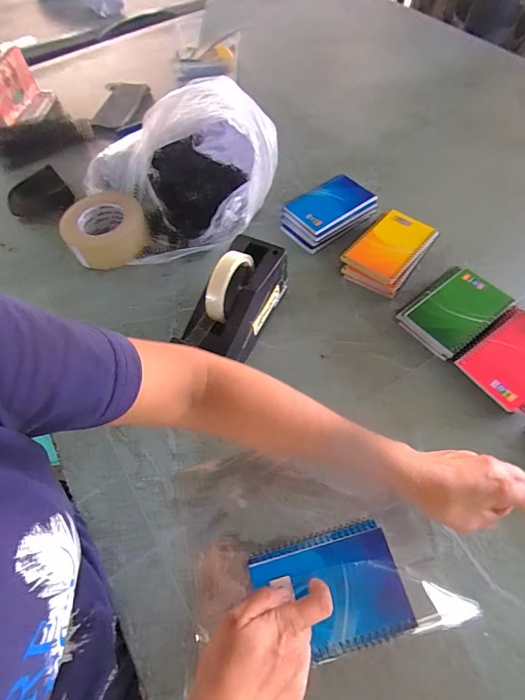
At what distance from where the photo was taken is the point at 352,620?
0.326 m

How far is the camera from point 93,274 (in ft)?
2.128

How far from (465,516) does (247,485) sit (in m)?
0.230

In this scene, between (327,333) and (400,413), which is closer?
(400,413)

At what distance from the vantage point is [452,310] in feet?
1.673

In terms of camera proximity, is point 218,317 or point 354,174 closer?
point 218,317

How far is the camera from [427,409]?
47.8 centimetres

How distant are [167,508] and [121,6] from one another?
2539 millimetres

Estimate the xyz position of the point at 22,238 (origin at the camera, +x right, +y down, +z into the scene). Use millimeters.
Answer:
(-460, -213, 716)

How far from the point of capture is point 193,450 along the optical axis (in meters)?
0.464

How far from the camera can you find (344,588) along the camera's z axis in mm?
336

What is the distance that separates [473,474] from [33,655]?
0.331 metres

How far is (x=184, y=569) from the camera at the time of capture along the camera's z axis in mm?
402

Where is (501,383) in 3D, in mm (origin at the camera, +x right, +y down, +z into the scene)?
(296, 41, 463)

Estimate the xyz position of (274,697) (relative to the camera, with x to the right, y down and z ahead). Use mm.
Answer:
(8, 239, 257)

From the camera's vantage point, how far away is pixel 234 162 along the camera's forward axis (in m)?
0.749

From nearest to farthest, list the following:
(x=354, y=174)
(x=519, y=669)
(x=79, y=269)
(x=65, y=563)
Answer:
(x=65, y=563), (x=519, y=669), (x=79, y=269), (x=354, y=174)

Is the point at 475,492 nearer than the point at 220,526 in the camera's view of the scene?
Yes

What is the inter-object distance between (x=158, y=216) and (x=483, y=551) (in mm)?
675

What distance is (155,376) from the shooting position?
27.8cm

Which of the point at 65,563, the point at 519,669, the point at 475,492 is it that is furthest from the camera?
the point at 519,669

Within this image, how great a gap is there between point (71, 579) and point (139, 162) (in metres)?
0.645

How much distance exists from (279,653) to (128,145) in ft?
2.539
